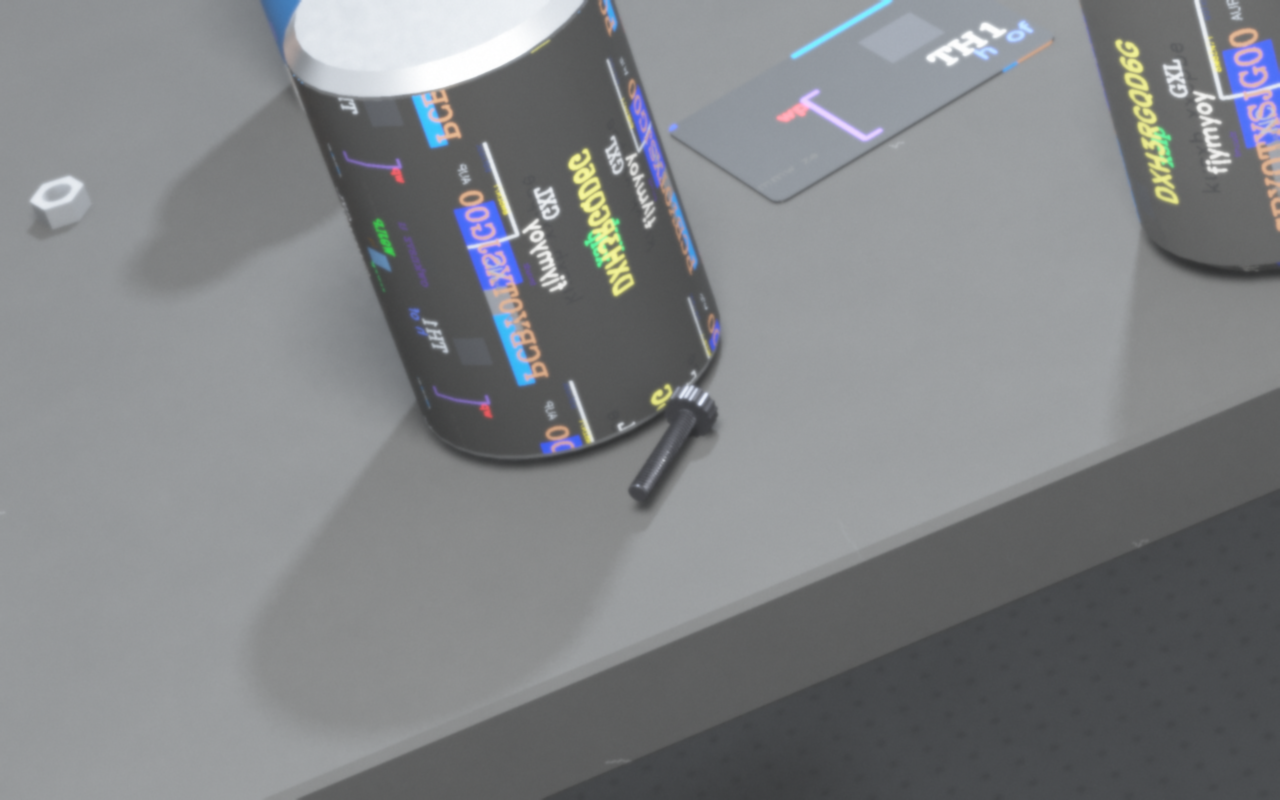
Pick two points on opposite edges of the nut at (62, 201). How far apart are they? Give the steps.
Actual size ~ 1.5 cm
Opposite edges: (34, 211), (87, 194)
Apparent size = sqrt((87 - 34)**2 + (211 - 194)**2) = 56 px
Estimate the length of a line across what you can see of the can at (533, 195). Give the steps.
Actual size ~ 7.3 cm
Opposite edges: (360, 254), (664, 151)
Apparent size = sqrt((664 - 360)**2 + (254 - 151)**2) = 321 px
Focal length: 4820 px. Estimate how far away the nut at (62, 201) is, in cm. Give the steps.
Distance = focal length * actual size / apparent size = 4820 * 1.5 / 56 = 129.1 cm
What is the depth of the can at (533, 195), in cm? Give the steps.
Distance = focal length * actual size / apparent size = 4820 * 7.3 / 321 = 109.6 cm
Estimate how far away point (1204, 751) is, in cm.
242.5
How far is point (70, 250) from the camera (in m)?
1.250
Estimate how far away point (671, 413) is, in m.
1.102
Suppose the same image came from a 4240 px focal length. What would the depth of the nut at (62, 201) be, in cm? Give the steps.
Distance = focal length * actual size / apparent size = 4240 * 1.5 / 56 = 113.6 cm
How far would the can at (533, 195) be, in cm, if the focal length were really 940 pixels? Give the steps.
Distance = focal length * actual size / apparent size = 940 * 7.3 / 321 = 21.4 cm
